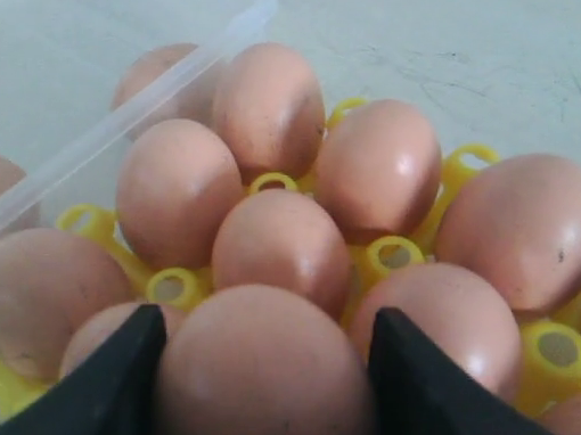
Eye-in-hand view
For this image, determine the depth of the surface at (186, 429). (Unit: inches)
Approximately 3.4 in
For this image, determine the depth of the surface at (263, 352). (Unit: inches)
Approximately 3.5 in
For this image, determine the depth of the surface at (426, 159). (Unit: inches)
Approximately 6.8 in
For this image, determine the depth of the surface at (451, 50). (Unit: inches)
Approximately 11.9 in
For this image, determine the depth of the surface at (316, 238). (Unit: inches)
Approximately 5.9 in
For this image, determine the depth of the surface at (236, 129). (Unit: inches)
Approximately 7.8 in
